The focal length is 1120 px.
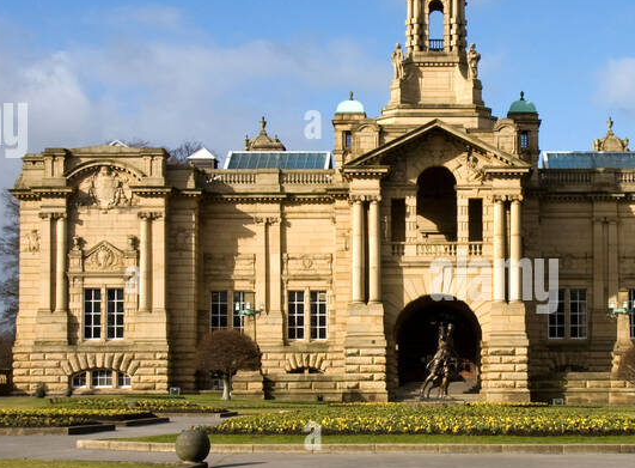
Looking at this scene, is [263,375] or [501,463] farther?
[263,375]

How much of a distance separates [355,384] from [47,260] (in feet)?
65.4

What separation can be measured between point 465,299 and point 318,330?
35.7 feet

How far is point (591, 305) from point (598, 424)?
32122 mm

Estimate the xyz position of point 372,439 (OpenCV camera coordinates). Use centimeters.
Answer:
(152, 577, 3130)

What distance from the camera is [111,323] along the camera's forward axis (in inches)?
2625

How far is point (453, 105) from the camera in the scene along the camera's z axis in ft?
222

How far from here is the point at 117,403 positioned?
48114mm

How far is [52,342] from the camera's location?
65.7 meters

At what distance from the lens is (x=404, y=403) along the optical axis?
47.9 m

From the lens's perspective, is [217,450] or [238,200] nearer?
[217,450]

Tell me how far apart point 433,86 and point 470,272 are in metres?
13.6

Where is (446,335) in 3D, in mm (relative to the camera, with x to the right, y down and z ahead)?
(6291, 4952, 54527)

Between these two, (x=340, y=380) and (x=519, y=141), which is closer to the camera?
(x=340, y=380)

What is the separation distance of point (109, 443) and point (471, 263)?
3245 cm

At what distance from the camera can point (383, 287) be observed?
60.9 m

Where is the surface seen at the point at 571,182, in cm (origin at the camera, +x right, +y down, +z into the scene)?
(1515, -317, 6633)

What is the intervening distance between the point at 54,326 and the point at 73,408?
71.7ft

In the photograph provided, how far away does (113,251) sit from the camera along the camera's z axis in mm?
66562

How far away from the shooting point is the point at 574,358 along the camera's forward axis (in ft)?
209

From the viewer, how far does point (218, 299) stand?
68.5 metres

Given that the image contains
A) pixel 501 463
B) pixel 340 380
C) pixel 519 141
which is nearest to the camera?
pixel 501 463

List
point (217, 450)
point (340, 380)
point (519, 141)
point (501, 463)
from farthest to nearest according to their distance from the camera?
point (519, 141) > point (340, 380) > point (217, 450) > point (501, 463)
